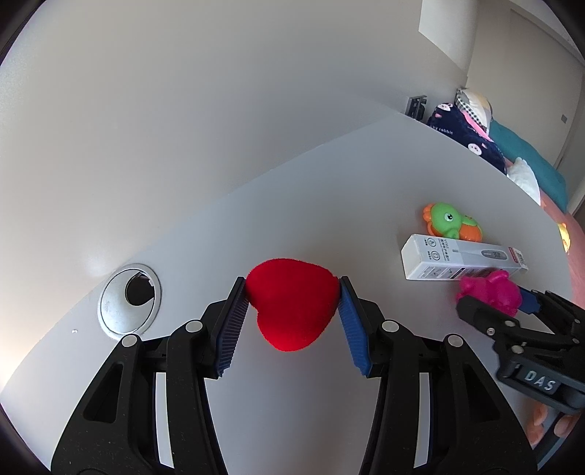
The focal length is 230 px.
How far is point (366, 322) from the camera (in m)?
0.079
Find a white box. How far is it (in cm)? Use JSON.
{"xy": [429, 258], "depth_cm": 14.3}
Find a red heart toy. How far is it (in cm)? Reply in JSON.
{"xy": [295, 296], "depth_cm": 10.1}
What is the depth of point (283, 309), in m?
0.098
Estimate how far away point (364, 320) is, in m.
0.080
